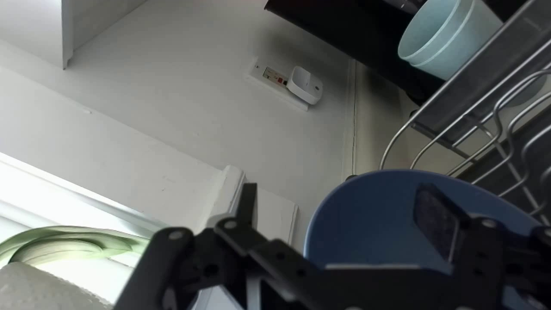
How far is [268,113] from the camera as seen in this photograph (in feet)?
1.567

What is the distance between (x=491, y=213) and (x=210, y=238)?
0.589ft

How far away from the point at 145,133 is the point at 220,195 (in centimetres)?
11.8

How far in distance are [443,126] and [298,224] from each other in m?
0.192

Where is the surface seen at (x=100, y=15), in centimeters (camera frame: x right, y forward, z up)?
(-22.0, 39.2, 17.6)

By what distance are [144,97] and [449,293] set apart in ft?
1.274

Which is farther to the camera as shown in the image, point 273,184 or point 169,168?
point 273,184

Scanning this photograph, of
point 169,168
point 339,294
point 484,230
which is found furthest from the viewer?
point 169,168

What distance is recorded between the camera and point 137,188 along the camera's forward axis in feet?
0.980

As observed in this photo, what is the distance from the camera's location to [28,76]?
1.087 ft

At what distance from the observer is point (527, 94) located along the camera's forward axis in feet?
0.973

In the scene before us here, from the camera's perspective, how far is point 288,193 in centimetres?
39.6

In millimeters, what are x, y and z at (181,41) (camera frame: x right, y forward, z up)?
(-148, 488, 178)

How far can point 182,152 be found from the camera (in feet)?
1.192

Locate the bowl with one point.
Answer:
[374,219]

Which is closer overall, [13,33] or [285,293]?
[285,293]

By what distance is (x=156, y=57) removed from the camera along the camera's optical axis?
17.37 inches

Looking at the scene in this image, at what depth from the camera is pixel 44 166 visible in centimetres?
27.4
